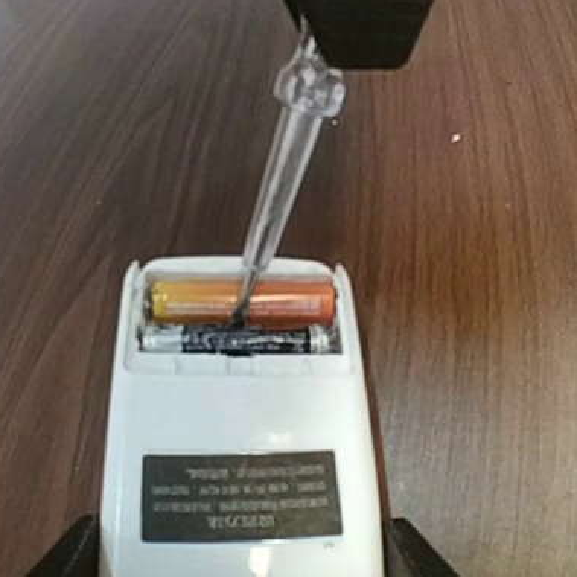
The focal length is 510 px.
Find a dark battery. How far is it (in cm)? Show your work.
Pixel: (169, 340)
Opposite edges: (142, 339), (331, 340)
Span in the image = √((331 - 142)² + (340 - 339)²) = 189 px
Physical span ≈ 4.2 cm
Distance = focal length × physical span / span in the image = 510 × 4.2 / 189 = 11.3 cm
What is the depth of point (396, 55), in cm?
8.2
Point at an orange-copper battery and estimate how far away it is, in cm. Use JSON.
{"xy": [280, 303], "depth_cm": 11.6}
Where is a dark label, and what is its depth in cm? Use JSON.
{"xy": [277, 494], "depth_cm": 8.8}
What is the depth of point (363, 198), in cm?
14.7
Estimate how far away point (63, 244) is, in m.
0.190
